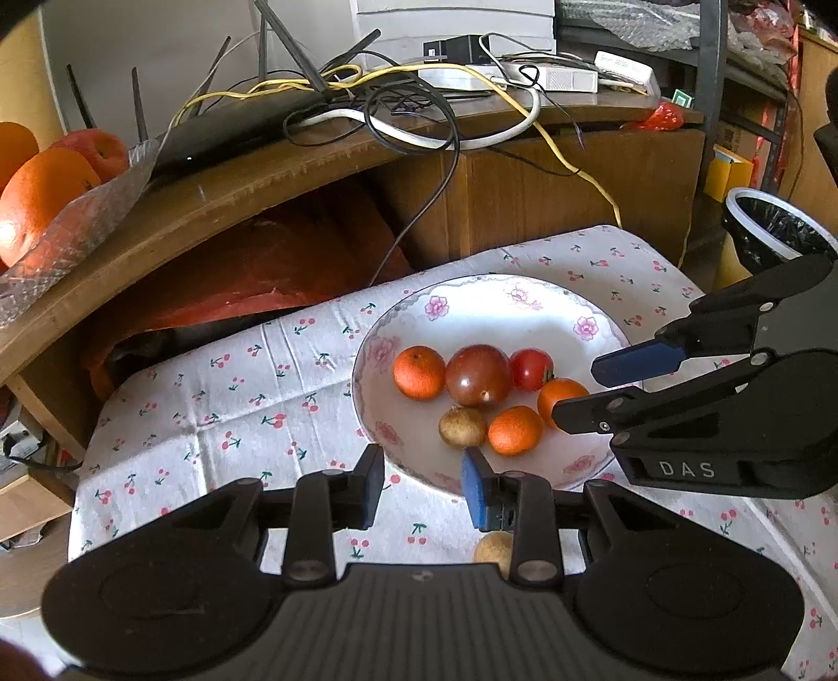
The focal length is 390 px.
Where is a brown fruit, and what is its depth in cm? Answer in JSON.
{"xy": [478, 372], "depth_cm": 22.3}
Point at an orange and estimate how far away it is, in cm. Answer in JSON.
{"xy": [417, 367], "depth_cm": 23.7}
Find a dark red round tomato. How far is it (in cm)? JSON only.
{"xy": [530, 362], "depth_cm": 23.6}
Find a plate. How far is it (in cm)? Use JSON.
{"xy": [510, 313], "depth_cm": 29.2}
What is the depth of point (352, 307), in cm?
31.3
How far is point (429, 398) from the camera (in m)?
0.250
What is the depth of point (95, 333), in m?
0.266
